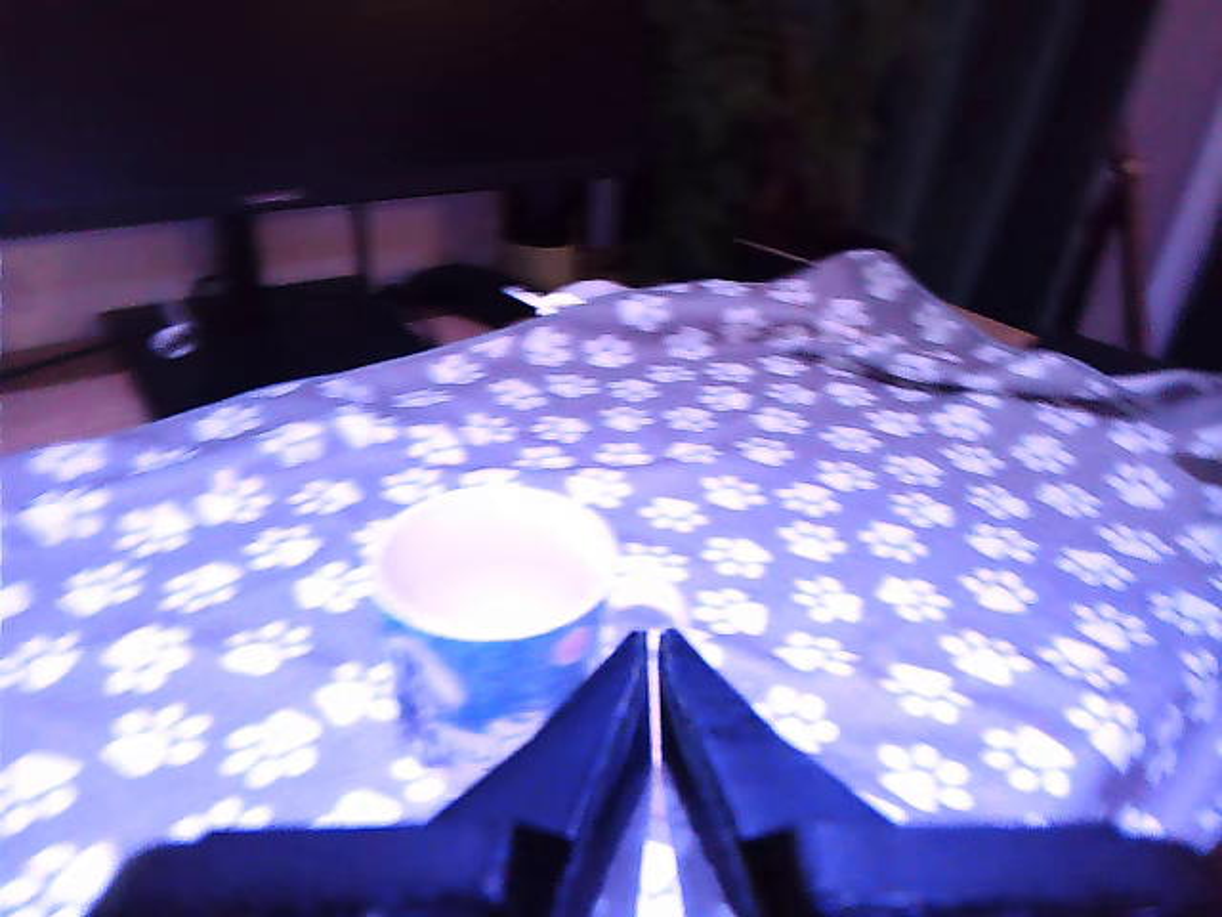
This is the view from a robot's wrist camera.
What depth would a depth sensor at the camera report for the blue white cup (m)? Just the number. 0.342
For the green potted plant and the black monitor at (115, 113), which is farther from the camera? green potted plant
